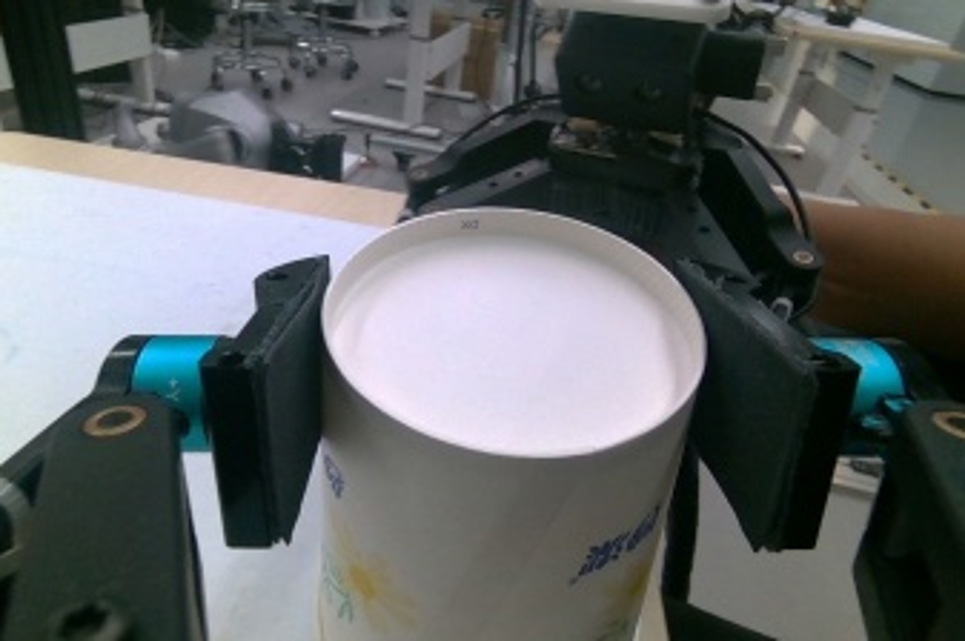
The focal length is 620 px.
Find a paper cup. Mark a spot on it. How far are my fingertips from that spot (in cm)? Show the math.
Where the fingertips would meet: pixel (497, 338), depth ≈ 11.4 cm
Paper cup: pixel (513, 327), depth ≈ 9.1 cm
Ahead = object depth - fingertip depth = 9.1 - 11.4 = -2.3 cm
Right of the fingertips ≈ 0.1 cm
Down from the fingertips ≈ -0.3 cm
Total distance = sqrt(ahead^2 + right^2 + down^2) = sqrt((-2.3)^2 + 0.1^2 + (-0.3)^2) = 2.3 cm
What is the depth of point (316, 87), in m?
3.187
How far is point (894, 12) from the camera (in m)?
4.337
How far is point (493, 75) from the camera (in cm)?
324.3
